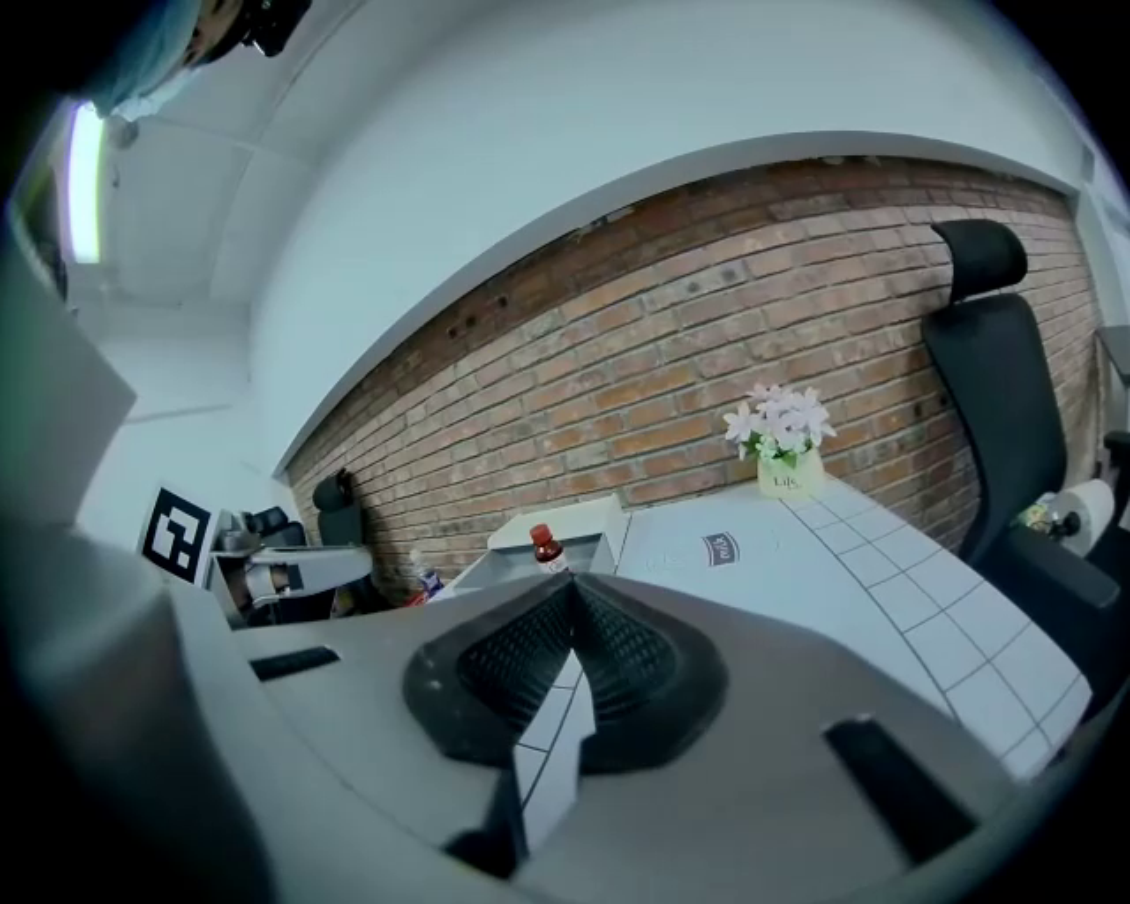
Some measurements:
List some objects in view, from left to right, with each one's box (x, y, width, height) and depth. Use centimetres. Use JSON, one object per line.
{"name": "black office chair", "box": [313, 468, 81, 145], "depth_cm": 104.5}
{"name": "white storage box", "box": [433, 494, 197, 108], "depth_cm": 42.5}
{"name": "brown bottle", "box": [530, 524, 39, 50], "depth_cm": 38.7}
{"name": "white flower pot", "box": [757, 448, 68, 50], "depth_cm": 40.1}

